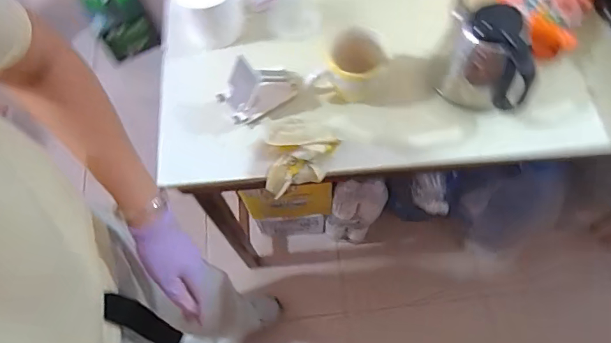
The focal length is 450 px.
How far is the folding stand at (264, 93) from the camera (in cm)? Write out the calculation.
Endpoints: (215, 97), (302, 80)
Real size ≈ 13.9 cm
Size in the image = sqrt((302 - 215)^2 + (97 - 80)^2) = 89 px
Depth = focal length * real size / size in the image = 450 * 13.9 / 89 = 70.3 cm
